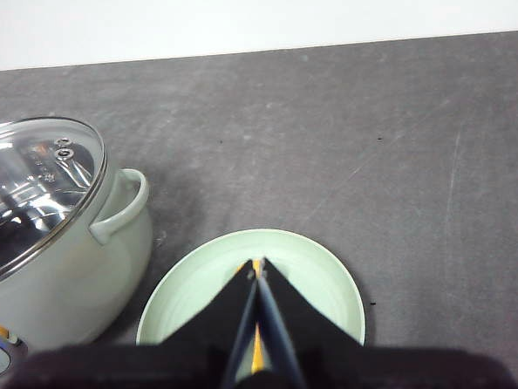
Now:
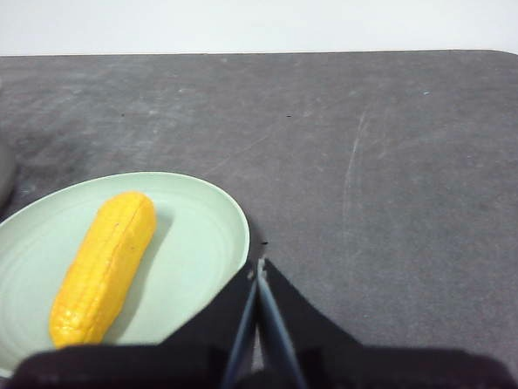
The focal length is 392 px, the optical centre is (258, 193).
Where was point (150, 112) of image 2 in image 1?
[245, 138]
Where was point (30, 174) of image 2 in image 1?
[158, 218]
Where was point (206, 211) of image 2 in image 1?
[317, 269]
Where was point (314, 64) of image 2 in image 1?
[400, 58]
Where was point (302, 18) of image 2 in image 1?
[386, 6]
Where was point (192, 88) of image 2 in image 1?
[279, 102]
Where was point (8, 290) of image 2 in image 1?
hidden
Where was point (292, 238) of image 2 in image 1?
[398, 298]
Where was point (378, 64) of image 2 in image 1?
[472, 55]
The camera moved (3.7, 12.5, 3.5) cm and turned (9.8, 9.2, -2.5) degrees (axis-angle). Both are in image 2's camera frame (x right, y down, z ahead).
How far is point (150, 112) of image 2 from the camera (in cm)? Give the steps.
Match in image 1: (245, 138)
Lens distortion: small
Corrected for the turn = (245, 138) rotated by (-9.8, -9.2, 2.5) degrees = (182, 203)
Shift in y = 203 − 112 = 91 px
Pixels from centre = 203 − 193 = 10 px
Depth = (focal length × move down − pixels from centre × move ahead) ÷ shift = (392 × 12.5 − 10 × 3.5) ÷ 91 = (4900 − 35) ÷ 91 = 4865 ÷ 91 = 53.5 cm
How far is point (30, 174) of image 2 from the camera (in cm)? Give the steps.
Match in image 1: (158, 218)
Lens distortion: small
Corrected for the turn = (158, 218) rotated by (-9.8, -9.2, 2.5) degrees = (81, 284)
Shift in y = 284 − 174 = 110 px
Pixels from centre = 284 − 193 = 91 px
Depth = (focal length × move down − pixels from centre × move ahead) ÷ shift = (392 × 12.5 − 91 × 3.5) ÷ 110 = (4900 − 318.5) ÷ 110 = 4581.5 ÷ 110 = 41.6 cm
